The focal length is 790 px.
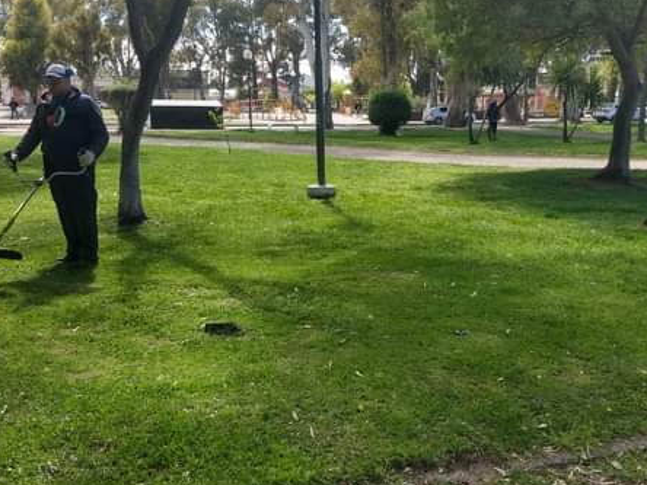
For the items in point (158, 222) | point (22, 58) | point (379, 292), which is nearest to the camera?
point (379, 292)

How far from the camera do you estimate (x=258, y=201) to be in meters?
11.5

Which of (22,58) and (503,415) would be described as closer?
(503,415)

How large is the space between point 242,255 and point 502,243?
285 centimetres

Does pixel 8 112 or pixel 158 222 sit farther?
pixel 8 112

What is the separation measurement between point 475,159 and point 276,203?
10284 mm

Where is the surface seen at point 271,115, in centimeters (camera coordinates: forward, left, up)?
(5628, 368, 906)

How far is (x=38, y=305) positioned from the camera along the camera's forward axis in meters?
5.95

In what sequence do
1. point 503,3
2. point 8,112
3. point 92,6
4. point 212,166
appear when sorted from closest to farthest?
point 503,3, point 212,166, point 92,6, point 8,112

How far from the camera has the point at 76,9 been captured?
57.4 m

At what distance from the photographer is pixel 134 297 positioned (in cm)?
615

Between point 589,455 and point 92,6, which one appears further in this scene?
point 92,6

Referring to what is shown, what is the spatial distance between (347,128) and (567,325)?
34.0 m

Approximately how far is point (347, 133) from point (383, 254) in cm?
2547

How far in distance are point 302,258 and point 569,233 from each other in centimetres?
354

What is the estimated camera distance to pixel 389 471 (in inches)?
137

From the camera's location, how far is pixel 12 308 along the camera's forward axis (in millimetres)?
5843

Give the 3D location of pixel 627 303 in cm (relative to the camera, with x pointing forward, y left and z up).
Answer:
(612, -239, -48)

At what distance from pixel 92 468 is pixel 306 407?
1.12m

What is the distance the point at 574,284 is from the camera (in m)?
6.72

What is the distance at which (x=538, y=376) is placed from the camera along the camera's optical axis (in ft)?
14.9

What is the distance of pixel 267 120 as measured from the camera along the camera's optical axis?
2033 inches

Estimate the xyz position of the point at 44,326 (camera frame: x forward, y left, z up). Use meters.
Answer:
(5.40, 1.90, -0.58)
